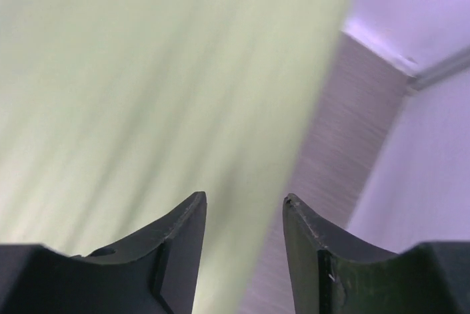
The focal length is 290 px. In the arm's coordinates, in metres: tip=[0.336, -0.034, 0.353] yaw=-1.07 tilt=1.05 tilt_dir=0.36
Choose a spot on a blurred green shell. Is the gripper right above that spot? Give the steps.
Blurred green shell: at (123, 113)
Where the gripper would land: (217, 203)
Error right in the picture: about -0.077 m
Error up in the picture: about 0.071 m
Picture right, in the arm's axes = (cos(yaw), sin(yaw)) = (cos(-1.07), sin(-1.07)) = (0.480, -0.877)
Picture up, in the arm's axes = (-sin(yaw), cos(yaw)) = (0.877, 0.480)
Move = error right * picture right + error up * picture up = -0.077 * (0.480, -0.877) + 0.071 * (0.877, 0.480) = (0.025, 0.102) m
New position = tip + move = (0.336, -0.034) + (0.025, 0.102) = (0.361, 0.068) m
Length of the move = sqrt(0.025^2 + 0.102^2) = 0.105 m
Lined up (within 0.02 m)? 0.105 >= 0.02, so no
